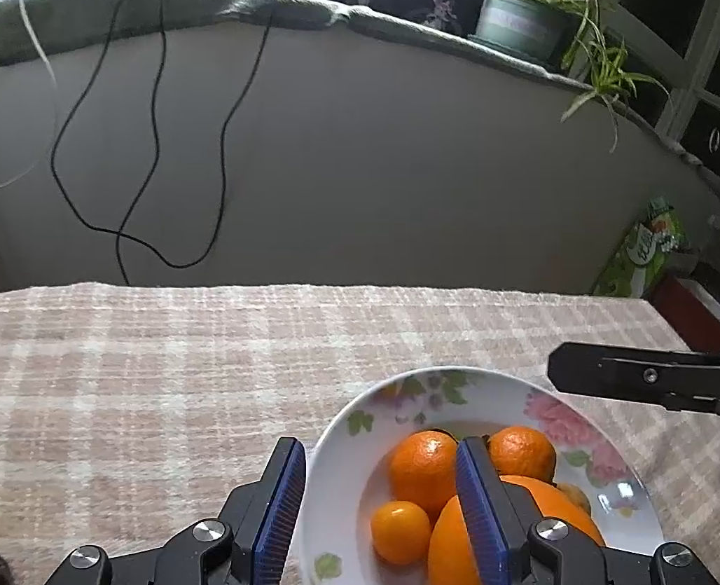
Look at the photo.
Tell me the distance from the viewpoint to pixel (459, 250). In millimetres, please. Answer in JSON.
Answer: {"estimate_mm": 701}
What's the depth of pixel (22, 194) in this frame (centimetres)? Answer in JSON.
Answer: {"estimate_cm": 40}
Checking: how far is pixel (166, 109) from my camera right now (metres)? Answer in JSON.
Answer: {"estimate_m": 0.42}
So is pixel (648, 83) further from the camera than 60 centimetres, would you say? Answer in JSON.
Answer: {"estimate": true}
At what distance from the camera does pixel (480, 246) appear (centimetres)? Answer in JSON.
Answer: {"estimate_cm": 71}
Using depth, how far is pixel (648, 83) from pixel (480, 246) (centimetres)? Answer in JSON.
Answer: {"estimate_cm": 156}
